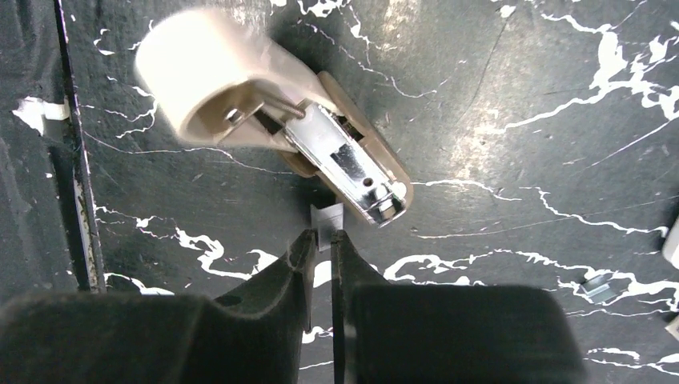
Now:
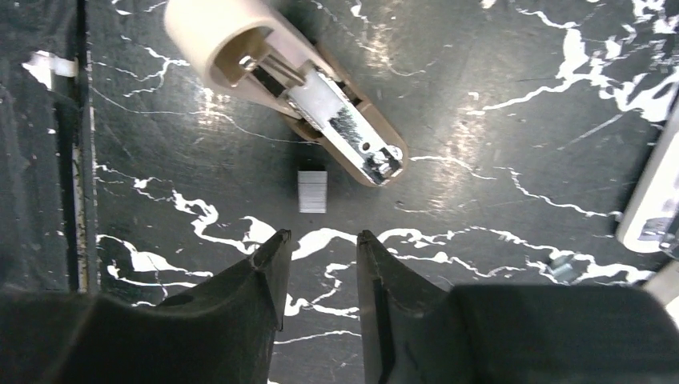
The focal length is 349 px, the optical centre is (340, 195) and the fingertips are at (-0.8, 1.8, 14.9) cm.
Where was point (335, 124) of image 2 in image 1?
[335, 158]
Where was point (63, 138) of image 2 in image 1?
[62, 181]
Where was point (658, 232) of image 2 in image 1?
out of view
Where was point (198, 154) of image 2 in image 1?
[198, 191]
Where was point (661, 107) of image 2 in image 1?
out of view
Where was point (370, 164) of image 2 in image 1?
[370, 201]
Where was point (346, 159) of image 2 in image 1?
[344, 196]
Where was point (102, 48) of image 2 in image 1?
[88, 90]
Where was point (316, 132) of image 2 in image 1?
[314, 167]
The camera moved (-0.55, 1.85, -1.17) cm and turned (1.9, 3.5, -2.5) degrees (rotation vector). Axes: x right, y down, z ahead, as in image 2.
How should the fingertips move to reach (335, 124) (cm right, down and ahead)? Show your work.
In image 1: (335, 158)
Lens distortion: small
With the camera's turn undone = (335, 158) rotated by (-1.9, -3.5, 2.5) degrees = (315, 169)
Disparity in y = 169 - 124 = 45 px
Pixels from centre = 169 - 195 = -26 px
Depth = (focal length × move down - pixels from centre × move ahead) / disparity = (349 × 1.85 - (-26) × (-1.17)) / 45 = (645.65 - 30.42) / 45 = 615.23 / 45 = 13.7 cm
Right of the camera = (x - centre x) × depth / focal length = (335 - 340) × 13.7 / 349 = -0.2 cm
Down from the camera = (y - centre y) × depth / focal length = (124 - 195) × 13.7 / 349 = -2.8 cm
Offset = (right, down, depth) - fingertips = (-0.2, -2.8, 13.7) - (-0.8, 1.8, 14.9) = (0.6, -4.6, -1.2) cm
If I closed now, would that point be between the fingertips? no
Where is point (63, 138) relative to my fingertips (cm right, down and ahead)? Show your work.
In image 1: (62, 181)
Lens distortion: small
With the camera's turn undone = (62, 181) rotated by (-1.9, -3.5, 2.5) degrees = (26, 179)
Disparity in y = 179 - 138 = 41 px
Pixels from centre = 179 - 195 = -16 px
Depth = (focal length × move down - pixels from centre × move ahead) / disparity = (349 × 1.85 - (-16) × (-1.17)) / 41 = (645.65 - 18.72) / 41 = 626.93 / 41 = 15.3 cm
Right of the camera ≈ -12.3 cm
Down from the camera ≈ -2.5 cm
Offset = (right, down, depth) - fingertips = (-12.3, -2.5, 15.3) - (-0.8, 1.8, 14.9) = (-11.5, -4.3, 0.4) cm
If I closed now, would that point be between the fingertips? no
